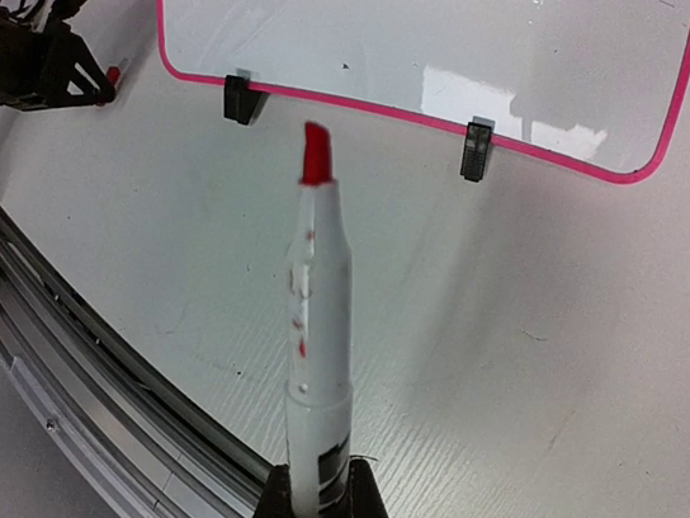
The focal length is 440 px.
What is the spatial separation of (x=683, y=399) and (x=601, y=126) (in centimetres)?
16.1

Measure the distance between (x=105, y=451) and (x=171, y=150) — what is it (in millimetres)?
244

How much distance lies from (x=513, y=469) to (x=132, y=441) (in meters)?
0.26

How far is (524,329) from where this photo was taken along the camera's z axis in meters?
0.23

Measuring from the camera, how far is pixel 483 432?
0.730 ft

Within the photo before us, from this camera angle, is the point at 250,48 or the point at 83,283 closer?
the point at 250,48

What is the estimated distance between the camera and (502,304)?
9.20 inches

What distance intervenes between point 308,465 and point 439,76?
0.22 m

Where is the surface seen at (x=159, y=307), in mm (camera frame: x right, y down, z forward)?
(-136, 36, 298)

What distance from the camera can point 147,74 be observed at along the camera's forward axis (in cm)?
35.5

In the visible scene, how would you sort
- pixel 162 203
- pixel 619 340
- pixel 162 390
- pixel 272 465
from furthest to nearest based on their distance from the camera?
pixel 162 203 > pixel 162 390 > pixel 272 465 > pixel 619 340

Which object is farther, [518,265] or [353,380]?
[353,380]

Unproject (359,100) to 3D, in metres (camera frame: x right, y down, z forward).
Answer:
(0.010, -0.096, 0.254)

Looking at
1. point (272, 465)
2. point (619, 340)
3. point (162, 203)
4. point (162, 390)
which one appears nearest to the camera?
point (619, 340)

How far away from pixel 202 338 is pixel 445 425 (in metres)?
0.17

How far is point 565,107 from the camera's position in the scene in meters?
0.20

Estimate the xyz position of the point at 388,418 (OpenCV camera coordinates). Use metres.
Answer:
(0.026, 0.091, 0.239)

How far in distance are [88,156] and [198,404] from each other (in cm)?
25.8

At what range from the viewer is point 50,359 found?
311mm

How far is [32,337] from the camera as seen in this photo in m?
0.32

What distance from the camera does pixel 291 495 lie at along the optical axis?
70 mm

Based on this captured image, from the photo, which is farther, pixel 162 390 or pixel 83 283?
pixel 83 283

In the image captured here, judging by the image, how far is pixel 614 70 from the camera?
7.22 inches
